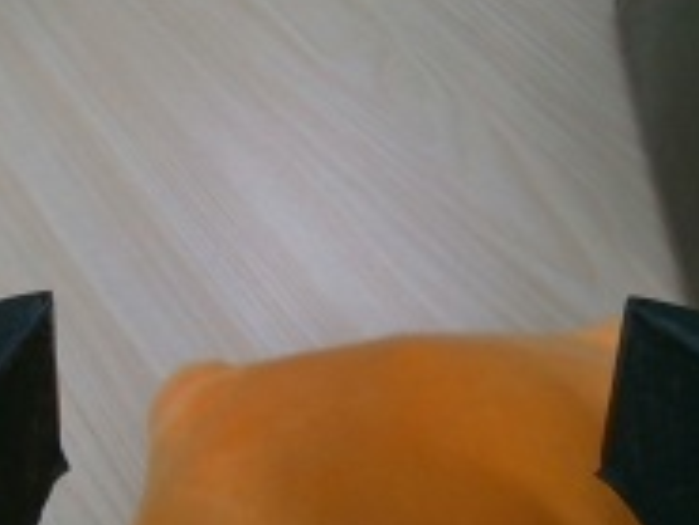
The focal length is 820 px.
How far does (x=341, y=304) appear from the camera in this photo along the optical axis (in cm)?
25.1

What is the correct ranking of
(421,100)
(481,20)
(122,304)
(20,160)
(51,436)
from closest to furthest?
(51,436) → (122,304) → (20,160) → (421,100) → (481,20)

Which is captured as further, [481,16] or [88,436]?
[481,16]

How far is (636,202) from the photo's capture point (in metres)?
0.293

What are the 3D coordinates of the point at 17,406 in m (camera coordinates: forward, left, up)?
(0.082, 0.035, -0.015)

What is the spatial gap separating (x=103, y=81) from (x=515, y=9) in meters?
0.169

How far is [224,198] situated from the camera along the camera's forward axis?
0.881 ft

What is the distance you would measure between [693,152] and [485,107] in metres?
0.072

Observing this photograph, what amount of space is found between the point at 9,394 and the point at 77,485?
0.140m

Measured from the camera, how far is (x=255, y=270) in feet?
0.833

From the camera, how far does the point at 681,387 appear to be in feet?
0.301

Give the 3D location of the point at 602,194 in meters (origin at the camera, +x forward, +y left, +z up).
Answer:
(0.293, -0.085, 0.023)

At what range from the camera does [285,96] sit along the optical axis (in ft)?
0.982

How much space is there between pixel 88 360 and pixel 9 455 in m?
0.153

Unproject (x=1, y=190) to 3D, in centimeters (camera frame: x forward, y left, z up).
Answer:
(25.7, 11.4, 2.3)

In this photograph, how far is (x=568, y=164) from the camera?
0.299 meters

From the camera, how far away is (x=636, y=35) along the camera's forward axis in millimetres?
326

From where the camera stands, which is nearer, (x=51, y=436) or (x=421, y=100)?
(x=51, y=436)

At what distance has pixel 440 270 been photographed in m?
0.264

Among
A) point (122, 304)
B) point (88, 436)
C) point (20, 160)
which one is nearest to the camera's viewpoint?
point (88, 436)

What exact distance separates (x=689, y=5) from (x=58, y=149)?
8.38 inches

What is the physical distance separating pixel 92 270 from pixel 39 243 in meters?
0.020
